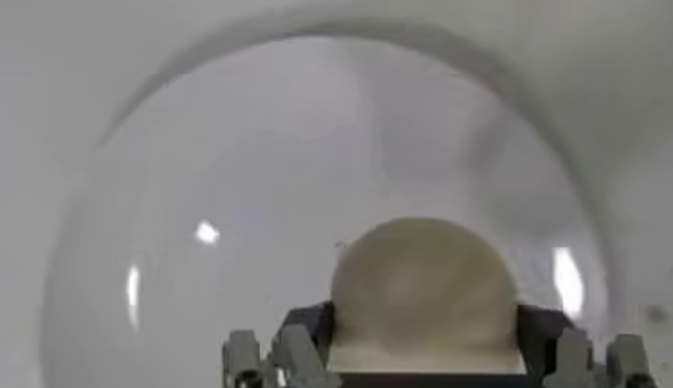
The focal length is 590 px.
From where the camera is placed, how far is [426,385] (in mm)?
162

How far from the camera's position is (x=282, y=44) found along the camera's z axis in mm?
314

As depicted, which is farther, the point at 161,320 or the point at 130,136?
the point at 161,320

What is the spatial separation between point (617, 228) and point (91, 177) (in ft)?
0.991

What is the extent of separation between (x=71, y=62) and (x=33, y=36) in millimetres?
25

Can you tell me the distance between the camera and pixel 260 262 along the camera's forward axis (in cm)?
34.8

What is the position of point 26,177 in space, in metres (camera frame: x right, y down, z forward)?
(-0.175, -0.010, 0.354)

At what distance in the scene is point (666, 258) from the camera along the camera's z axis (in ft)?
1.135

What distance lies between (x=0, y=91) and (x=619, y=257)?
0.374 metres

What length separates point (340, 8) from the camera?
0.339m

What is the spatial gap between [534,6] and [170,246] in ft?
0.827

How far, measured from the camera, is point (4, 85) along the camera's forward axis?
0.350m

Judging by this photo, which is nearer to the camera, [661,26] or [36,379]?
[661,26]

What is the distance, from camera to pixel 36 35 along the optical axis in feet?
1.138

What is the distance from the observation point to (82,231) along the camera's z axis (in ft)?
1.092

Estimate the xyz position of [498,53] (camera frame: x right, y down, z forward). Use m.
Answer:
(0.096, -0.083, 0.338)

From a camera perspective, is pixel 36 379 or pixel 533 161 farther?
pixel 36 379
